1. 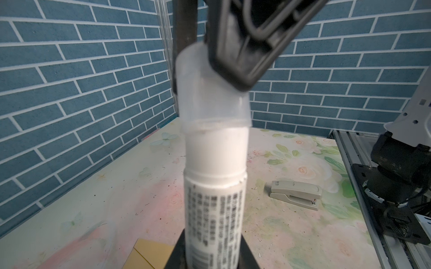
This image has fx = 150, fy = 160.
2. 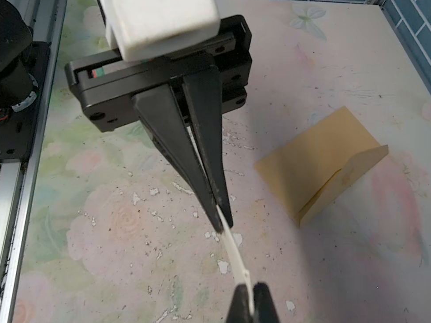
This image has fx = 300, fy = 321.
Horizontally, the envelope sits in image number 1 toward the left.
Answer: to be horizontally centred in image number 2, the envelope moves left.
